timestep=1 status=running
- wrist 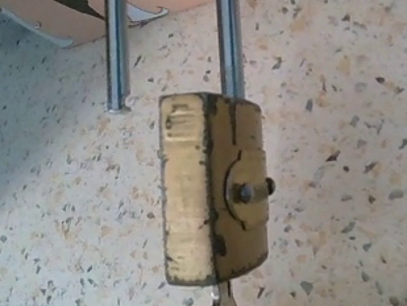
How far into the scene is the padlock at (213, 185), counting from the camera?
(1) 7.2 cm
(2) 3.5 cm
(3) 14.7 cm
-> (1) 7.2 cm
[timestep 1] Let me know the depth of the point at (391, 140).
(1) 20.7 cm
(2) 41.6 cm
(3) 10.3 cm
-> (3) 10.3 cm
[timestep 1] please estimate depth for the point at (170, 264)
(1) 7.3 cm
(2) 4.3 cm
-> (1) 7.3 cm
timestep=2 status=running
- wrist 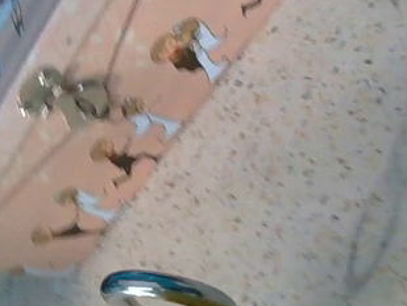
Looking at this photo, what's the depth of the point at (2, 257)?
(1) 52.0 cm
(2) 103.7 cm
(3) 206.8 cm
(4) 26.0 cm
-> (4) 26.0 cm
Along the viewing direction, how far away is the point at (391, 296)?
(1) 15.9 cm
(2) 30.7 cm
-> (1) 15.9 cm
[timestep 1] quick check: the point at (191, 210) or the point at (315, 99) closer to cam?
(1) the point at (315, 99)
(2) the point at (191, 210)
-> (2) the point at (191, 210)
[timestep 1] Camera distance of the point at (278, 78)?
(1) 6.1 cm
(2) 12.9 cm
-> (2) 12.9 cm
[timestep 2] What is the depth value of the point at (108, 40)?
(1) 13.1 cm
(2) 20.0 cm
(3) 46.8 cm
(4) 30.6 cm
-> (2) 20.0 cm
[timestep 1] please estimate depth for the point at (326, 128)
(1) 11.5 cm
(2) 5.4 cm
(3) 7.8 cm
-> (1) 11.5 cm
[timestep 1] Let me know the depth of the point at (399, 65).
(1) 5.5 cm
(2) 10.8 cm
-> (2) 10.8 cm
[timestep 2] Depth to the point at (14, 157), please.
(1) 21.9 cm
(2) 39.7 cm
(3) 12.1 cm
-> (1) 21.9 cm
